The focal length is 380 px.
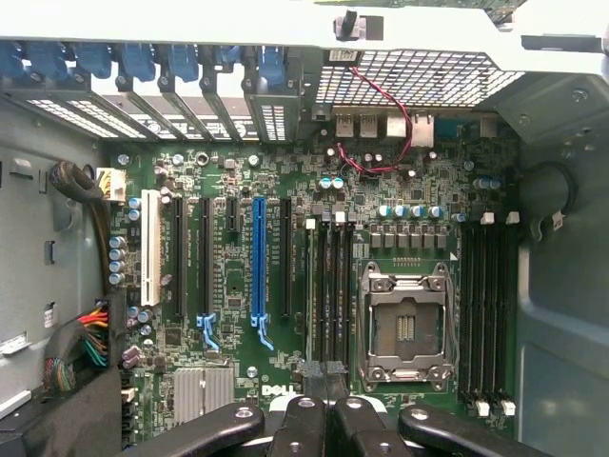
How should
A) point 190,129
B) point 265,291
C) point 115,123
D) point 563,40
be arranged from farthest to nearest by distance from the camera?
1. point 265,291
2. point 190,129
3. point 115,123
4. point 563,40

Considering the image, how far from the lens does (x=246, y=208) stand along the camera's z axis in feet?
0.959

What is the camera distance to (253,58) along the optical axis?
17.8 centimetres

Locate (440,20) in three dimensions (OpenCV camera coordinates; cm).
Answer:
(5.3, -8.2, 14.4)

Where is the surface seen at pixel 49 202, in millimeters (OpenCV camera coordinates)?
(-156, -19, 228)

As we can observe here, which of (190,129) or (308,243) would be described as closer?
(190,129)

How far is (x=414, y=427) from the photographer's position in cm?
8.6

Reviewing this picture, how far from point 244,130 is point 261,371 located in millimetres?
183

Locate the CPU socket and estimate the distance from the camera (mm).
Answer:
(404, 327), 296 mm

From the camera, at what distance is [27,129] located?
20.7 cm

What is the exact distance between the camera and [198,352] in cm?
29.2

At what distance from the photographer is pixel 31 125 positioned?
0.210 m

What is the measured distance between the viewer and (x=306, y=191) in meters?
0.294

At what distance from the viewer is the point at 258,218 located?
0.283m

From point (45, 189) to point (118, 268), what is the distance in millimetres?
79

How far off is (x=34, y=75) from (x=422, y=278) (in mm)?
275

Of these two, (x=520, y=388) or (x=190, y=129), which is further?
(x=520, y=388)

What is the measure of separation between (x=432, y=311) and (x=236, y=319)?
15.4 cm
